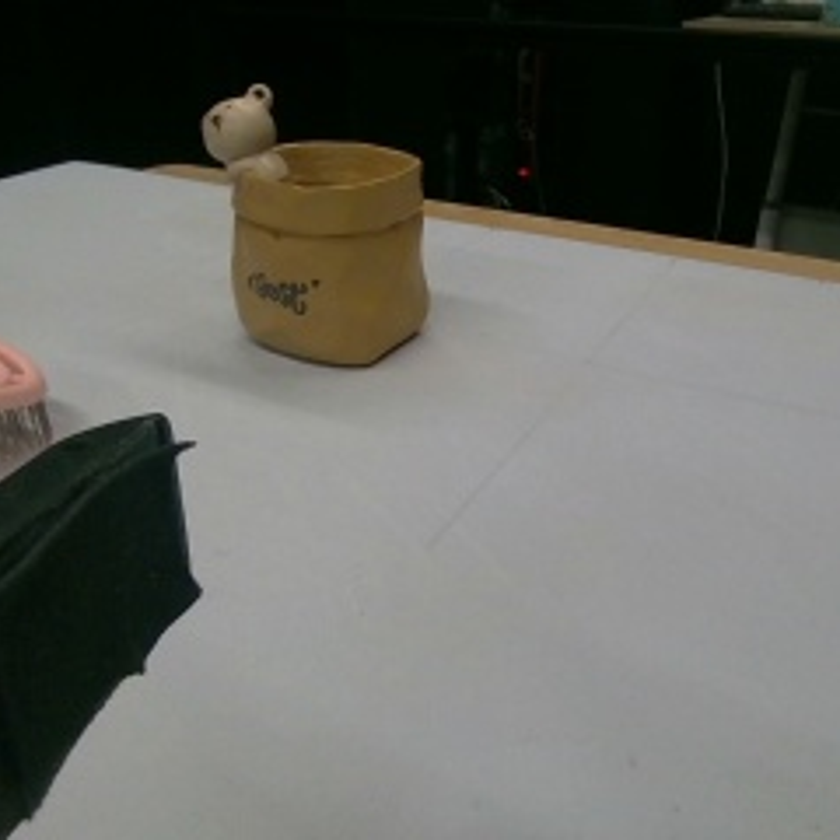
I need the width of the pot near x=330, y=253. Answer: approx. 7.7 centimeters
Tell me how far into the scene the pot near x=330, y=253 sits, measured from the camera. Answer: approx. 29.3 centimeters
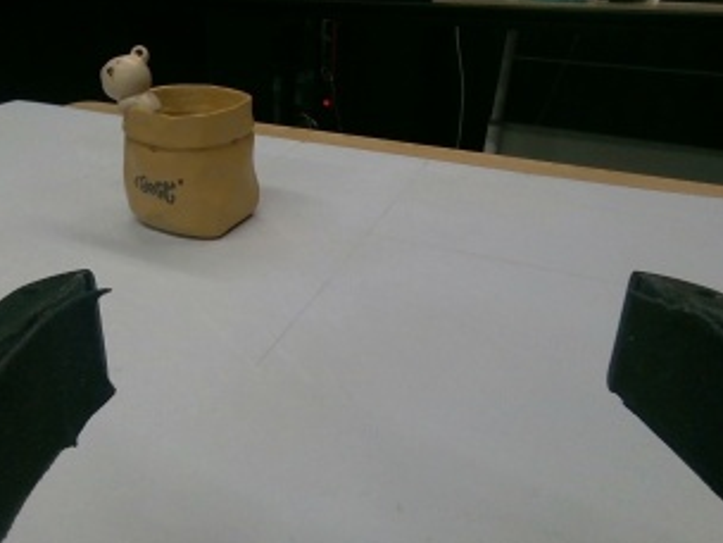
I need the width of the cup near x=191, y=160. Answer: approx. 7.8 centimeters
Tell me how far into the scene the cup near x=191, y=160 sits, measured from the camera. Answer: approx. 29.1 centimeters
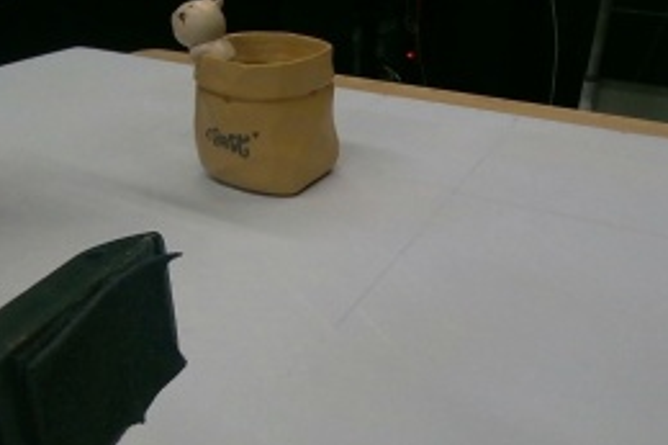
Tell me how far into the scene the cup near x=263, y=114 sits, measured from the camera. Answer: approx. 29.6 centimeters
